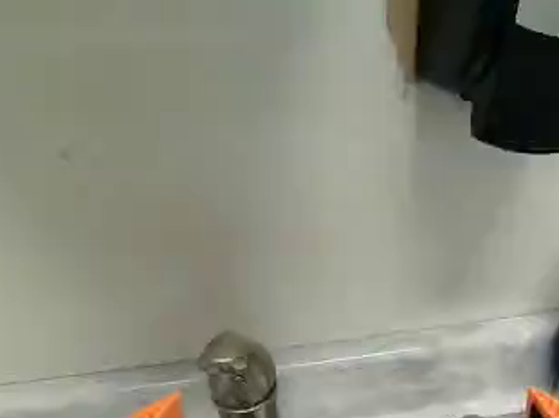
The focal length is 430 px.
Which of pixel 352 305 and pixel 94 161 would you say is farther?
pixel 352 305

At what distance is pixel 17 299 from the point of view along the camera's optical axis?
1.227 ft

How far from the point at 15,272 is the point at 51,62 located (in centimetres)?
16.3

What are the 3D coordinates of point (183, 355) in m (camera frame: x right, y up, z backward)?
(-0.092, -0.141, -0.410)

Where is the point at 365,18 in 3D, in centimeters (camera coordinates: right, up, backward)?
(5.7, 12.0, -30.3)

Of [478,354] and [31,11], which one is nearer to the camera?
[31,11]

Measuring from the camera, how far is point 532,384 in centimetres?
41.5

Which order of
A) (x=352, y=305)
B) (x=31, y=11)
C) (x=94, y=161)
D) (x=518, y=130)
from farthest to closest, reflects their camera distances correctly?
(x=352, y=305) → (x=94, y=161) → (x=31, y=11) → (x=518, y=130)

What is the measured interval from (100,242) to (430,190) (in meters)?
0.264

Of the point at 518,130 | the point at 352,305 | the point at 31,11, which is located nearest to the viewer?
the point at 518,130

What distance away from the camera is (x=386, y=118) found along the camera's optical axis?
328mm

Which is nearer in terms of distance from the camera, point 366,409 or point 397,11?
point 397,11

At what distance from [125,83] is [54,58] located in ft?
0.128

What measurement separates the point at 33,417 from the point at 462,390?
0.424 meters

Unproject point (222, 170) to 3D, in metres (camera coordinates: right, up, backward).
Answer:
(-0.040, 0.025, -0.339)

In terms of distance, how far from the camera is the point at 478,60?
9.49 inches

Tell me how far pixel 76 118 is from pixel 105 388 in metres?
0.239

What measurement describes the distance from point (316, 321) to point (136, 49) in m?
0.254

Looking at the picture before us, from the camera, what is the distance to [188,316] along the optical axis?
1.284 feet

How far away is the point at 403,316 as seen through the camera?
407 millimetres

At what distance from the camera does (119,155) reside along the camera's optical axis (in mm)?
332

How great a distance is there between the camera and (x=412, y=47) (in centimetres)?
31.0

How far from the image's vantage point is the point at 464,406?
41.8 cm
